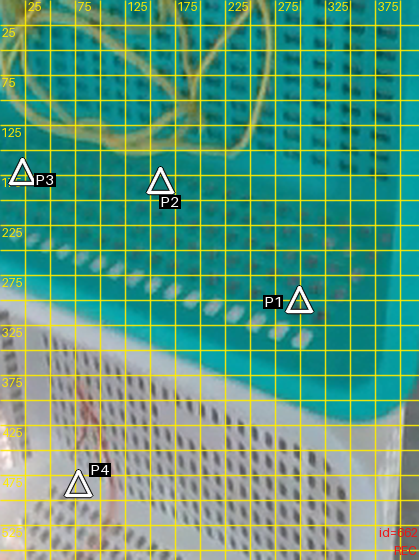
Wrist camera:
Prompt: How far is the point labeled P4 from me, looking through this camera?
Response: 61.5 cm.

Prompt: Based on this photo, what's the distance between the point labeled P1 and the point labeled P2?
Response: 11.9 cm.

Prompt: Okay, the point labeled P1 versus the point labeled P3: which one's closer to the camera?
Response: The point labeled P1.

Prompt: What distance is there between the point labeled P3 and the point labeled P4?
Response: 25.9 cm.

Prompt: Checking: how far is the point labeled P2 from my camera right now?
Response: 42.2 cm.

